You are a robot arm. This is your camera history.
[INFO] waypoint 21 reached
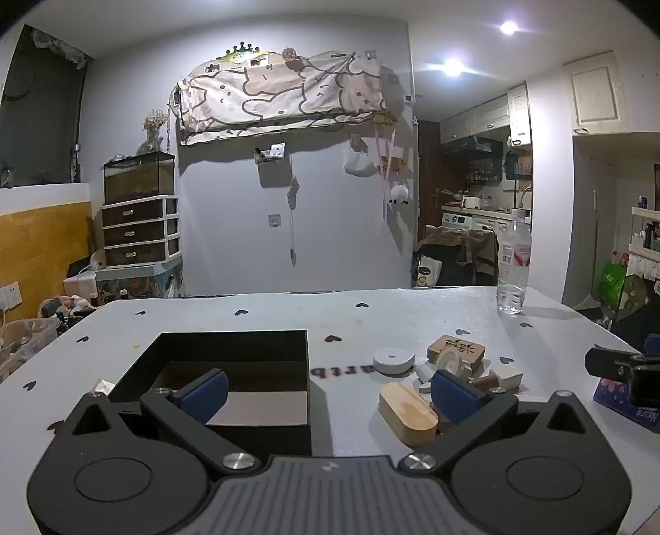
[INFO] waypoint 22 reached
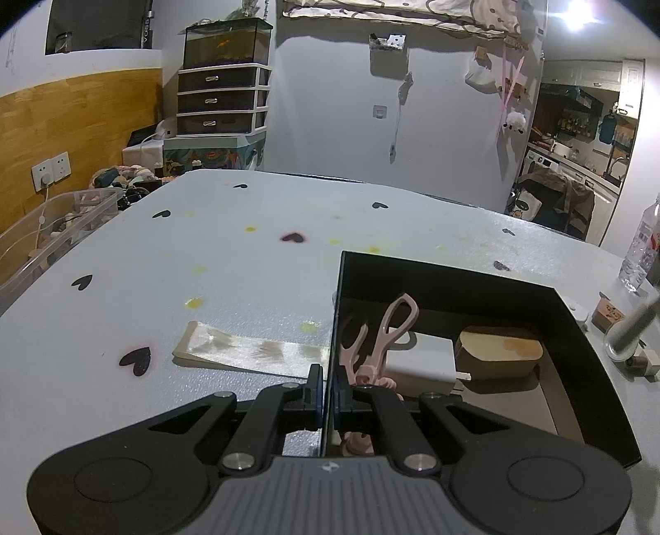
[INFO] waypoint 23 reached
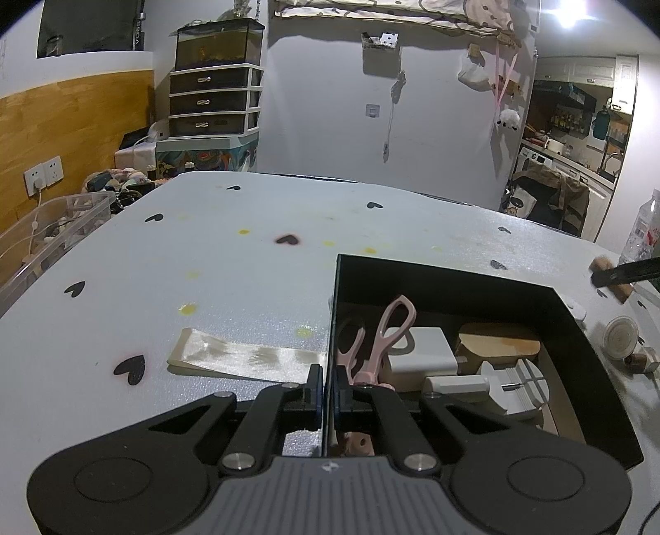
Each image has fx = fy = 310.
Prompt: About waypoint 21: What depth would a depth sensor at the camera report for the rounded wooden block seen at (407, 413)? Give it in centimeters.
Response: 28.4 centimeters

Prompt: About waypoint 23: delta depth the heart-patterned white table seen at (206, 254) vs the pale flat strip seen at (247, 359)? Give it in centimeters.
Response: 10.9 centimeters

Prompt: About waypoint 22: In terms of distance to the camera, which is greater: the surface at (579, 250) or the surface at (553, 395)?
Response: the surface at (579, 250)

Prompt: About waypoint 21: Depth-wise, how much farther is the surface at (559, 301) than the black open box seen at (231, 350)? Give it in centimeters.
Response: 119.1 centimeters

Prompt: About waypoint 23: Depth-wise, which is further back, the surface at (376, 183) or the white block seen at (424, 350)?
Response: the surface at (376, 183)

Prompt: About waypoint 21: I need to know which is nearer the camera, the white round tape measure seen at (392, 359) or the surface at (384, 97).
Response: the white round tape measure seen at (392, 359)

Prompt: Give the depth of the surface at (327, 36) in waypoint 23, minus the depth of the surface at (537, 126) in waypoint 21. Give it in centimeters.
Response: -63.3 centimeters

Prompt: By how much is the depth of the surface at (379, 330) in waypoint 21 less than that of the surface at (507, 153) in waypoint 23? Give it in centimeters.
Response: 53.1 centimeters

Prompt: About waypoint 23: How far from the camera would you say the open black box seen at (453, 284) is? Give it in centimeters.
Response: 22.6 centimeters

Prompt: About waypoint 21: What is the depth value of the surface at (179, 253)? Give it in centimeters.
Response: 130.0 centimeters

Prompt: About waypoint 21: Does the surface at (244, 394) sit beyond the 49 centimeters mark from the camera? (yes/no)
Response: no

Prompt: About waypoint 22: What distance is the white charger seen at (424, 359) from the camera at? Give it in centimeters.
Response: 19.8 centimeters

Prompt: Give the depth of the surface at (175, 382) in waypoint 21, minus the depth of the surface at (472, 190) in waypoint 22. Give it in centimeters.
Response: -84.6 centimeters

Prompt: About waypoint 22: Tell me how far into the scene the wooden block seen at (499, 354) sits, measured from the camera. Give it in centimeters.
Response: 21.2 centimeters

